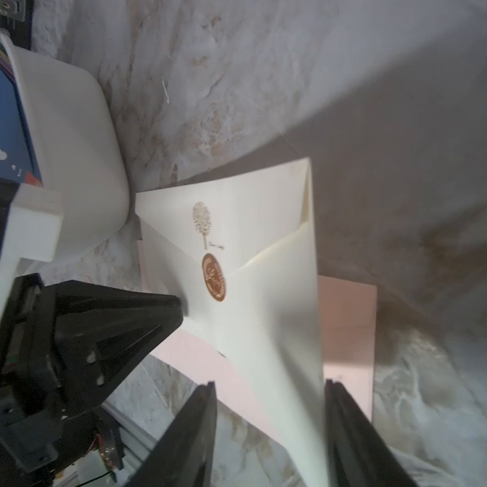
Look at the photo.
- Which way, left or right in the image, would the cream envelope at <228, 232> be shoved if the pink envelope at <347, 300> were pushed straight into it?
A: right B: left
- B
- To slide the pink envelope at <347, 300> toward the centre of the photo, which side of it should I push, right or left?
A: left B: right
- B
